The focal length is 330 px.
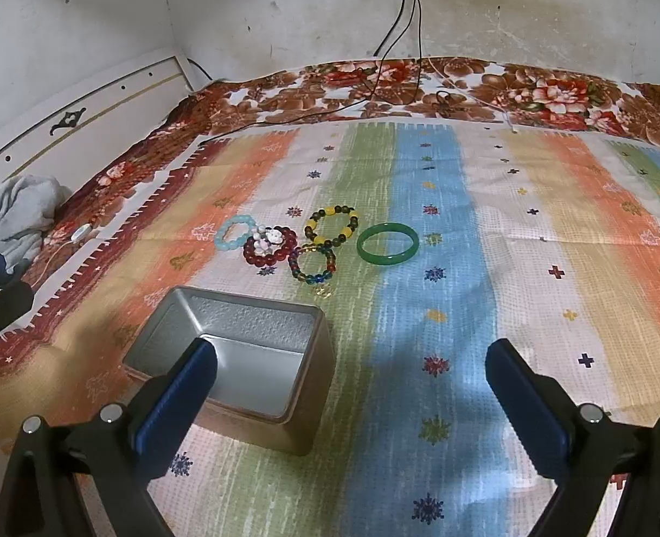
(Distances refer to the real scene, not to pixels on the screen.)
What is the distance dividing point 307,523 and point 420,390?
13.1cm

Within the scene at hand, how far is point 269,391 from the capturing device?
0.866 feet

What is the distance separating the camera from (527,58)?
780 millimetres

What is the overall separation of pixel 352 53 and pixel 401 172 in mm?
741

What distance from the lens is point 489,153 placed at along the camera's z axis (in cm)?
52.5

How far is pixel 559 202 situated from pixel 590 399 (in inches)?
12.11

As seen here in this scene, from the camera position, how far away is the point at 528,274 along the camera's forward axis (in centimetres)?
30.9

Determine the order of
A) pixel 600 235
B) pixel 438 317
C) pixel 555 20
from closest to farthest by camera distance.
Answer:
pixel 438 317, pixel 600 235, pixel 555 20

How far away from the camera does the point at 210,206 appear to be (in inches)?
20.59

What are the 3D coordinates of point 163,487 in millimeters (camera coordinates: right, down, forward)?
(-134, 173, 197)

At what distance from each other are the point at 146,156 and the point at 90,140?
0.250 meters

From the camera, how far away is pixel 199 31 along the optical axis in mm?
1013

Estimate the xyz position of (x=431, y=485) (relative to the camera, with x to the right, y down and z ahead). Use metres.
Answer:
(0.065, 0.147, 0.181)

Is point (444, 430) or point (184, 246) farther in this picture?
point (184, 246)

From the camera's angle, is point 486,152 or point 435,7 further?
point 435,7

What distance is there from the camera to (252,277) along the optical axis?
14.85 inches

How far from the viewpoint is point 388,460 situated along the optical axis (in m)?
0.201

